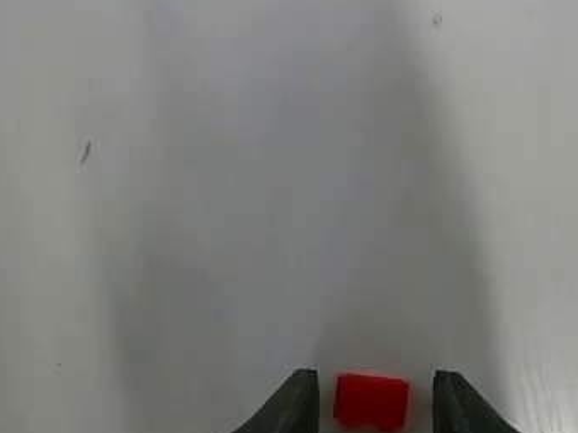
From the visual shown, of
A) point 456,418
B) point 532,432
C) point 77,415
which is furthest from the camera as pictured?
point 77,415

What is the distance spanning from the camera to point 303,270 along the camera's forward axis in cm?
15.4

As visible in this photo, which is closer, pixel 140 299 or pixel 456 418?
pixel 456 418

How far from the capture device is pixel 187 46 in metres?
0.168

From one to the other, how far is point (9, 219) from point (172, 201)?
0.131 feet

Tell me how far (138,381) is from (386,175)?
0.074 m

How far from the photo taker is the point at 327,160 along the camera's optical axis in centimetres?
15.7

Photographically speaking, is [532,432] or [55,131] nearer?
[532,432]

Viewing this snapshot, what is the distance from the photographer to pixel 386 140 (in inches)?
6.11

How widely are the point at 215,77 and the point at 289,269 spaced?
1.93 inches

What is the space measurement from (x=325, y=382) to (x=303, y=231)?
0.114ft

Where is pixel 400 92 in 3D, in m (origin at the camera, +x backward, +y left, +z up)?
(-0.157, -0.026, 0.029)

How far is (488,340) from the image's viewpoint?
0.143 m

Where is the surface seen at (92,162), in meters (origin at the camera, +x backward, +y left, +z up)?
(-0.168, 0.046, 0.012)

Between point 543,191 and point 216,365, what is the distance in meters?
0.084

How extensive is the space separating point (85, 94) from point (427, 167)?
3.28 inches

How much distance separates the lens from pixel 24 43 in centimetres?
17.6

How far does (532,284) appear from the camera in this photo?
0.471 ft

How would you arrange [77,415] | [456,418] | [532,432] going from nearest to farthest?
[456,418], [532,432], [77,415]

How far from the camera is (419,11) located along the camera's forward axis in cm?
15.9

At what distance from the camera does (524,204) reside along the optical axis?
0.147m

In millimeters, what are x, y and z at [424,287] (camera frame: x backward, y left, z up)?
(-148, -30, -16)
